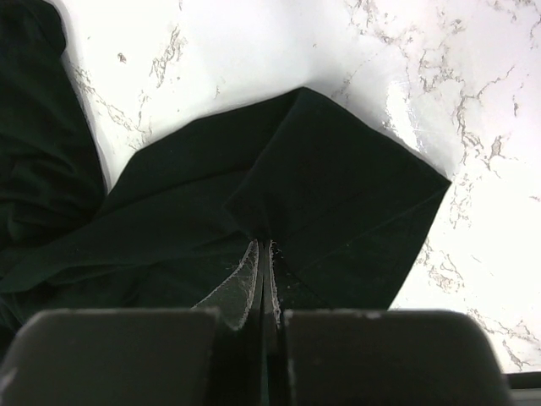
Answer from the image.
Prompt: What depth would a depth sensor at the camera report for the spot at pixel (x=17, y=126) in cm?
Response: 22.3 cm

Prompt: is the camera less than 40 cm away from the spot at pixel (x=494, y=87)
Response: yes

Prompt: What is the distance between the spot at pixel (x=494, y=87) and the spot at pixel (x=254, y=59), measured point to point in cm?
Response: 13.4 cm

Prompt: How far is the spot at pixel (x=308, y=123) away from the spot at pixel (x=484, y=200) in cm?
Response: 11.6 cm

